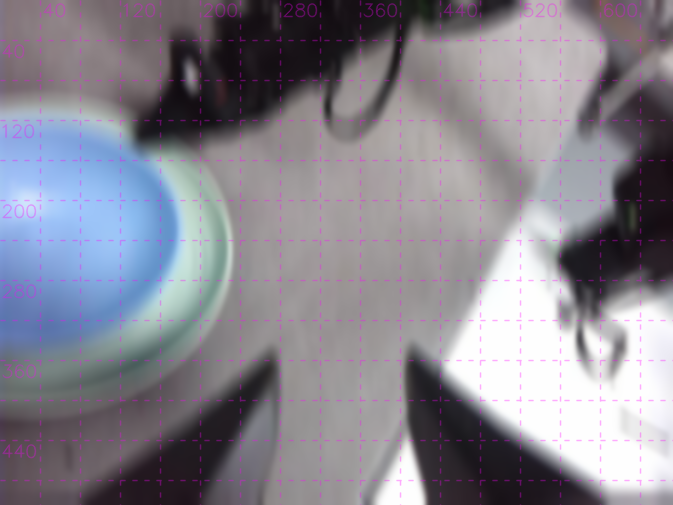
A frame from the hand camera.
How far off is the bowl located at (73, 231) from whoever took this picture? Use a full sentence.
From the viewpoint of this photo, the bowl located at (73, 231) is 31.1 centimeters away.
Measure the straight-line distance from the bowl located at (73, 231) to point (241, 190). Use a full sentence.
Taking depth into account, the bowl located at (73, 231) and point (241, 190) are 12.1 centimeters apart.
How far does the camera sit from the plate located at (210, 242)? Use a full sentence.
The camera sees the plate located at (210, 242) at a depth of 33.3 centimeters.
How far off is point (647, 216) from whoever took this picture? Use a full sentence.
The camera is separated from point (647, 216) by 38.8 centimeters.
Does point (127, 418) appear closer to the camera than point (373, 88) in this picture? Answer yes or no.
Yes
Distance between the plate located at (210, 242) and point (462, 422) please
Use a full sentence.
The straight-line distance between the plate located at (210, 242) and point (462, 422) is 27.4 centimeters.
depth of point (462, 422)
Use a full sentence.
The camera sees point (462, 422) at a depth of 8.6 centimeters.
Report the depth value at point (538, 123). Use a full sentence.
The image puts point (538, 123) at a depth of 60.3 centimeters.
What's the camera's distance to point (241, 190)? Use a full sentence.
From the lens, point (241, 190) is about 37.9 centimeters away.
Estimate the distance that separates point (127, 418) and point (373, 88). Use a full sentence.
distance from point (127, 418) to point (373, 88) is roughly 38.4 centimeters
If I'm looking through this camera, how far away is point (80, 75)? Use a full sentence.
The distance between the lens and point (80, 75) is 36.8 centimeters.
